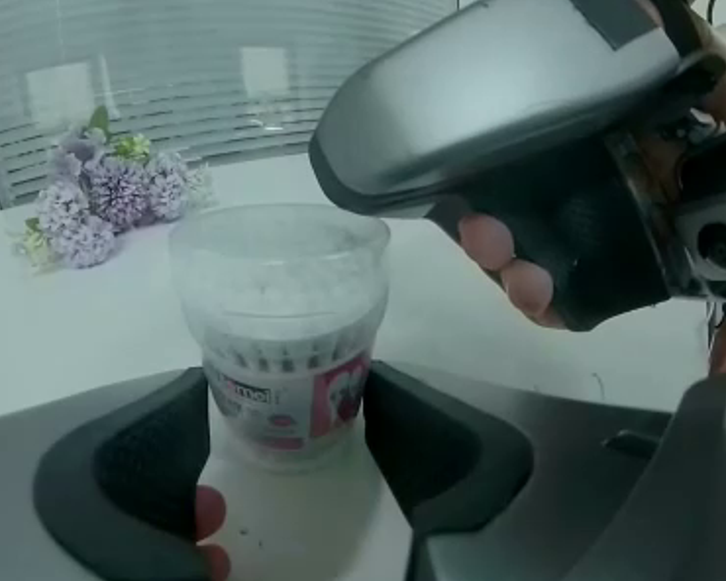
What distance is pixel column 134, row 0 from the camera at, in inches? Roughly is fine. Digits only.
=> 8
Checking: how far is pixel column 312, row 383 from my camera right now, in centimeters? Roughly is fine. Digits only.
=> 8
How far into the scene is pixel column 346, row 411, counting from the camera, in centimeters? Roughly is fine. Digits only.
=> 10
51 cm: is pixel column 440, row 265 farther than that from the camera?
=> no
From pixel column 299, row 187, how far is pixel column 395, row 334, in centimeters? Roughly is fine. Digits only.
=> 25
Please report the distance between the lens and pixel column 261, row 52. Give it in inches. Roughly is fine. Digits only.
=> 15
